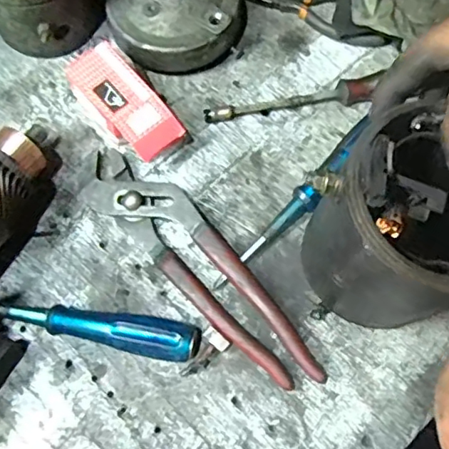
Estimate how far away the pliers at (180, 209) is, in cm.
41.5
